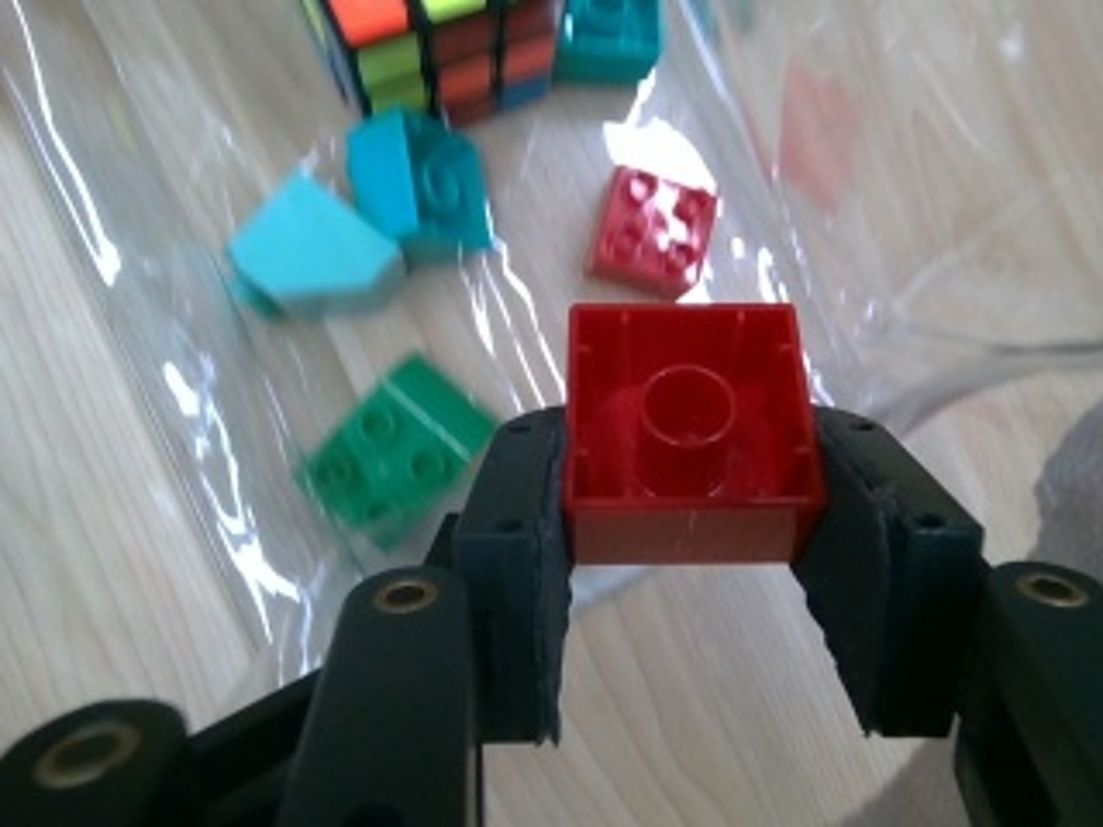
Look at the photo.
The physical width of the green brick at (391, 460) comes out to 30 millimeters.
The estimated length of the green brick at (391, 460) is 47 millimeters.
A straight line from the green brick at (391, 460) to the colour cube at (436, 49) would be 100 millimeters long.
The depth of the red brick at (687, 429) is 99 millimeters.
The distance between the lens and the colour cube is 176 millimeters.
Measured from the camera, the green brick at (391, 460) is 191 millimeters away.
